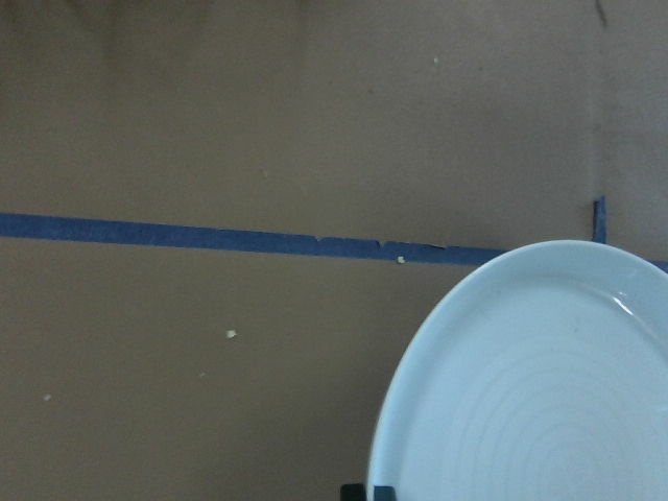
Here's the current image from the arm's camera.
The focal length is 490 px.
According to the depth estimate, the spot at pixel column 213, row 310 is 8.6 in from the camera.
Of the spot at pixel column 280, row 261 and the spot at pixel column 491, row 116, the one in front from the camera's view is the spot at pixel column 280, row 261.
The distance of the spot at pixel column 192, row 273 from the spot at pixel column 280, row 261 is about 1.6 in.
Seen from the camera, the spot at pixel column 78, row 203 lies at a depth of 8.2 in.
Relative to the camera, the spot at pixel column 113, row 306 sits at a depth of 8.2 in.
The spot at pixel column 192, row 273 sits 8.6 in from the camera.
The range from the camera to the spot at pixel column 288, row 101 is 9.3 in.
